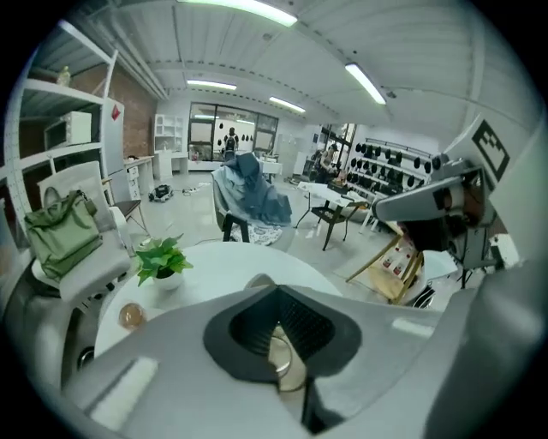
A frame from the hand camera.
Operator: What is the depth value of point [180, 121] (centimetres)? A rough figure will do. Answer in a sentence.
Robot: The z-distance from the camera to point [180, 121] is 289 cm.
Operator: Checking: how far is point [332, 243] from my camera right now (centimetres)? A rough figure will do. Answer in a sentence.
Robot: The depth of point [332, 243] is 167 cm.
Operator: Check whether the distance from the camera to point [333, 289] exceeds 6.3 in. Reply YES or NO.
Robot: YES
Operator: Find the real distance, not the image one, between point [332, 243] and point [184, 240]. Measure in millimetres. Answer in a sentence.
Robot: From point [332, 243] to point [184, 240] it is 1796 mm.
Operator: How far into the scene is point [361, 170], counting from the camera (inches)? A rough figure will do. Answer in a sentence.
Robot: The distance between the lens and point [361, 170] is 112 in.
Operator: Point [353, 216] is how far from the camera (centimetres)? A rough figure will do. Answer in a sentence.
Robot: The camera is separated from point [353, 216] by 242 cm.
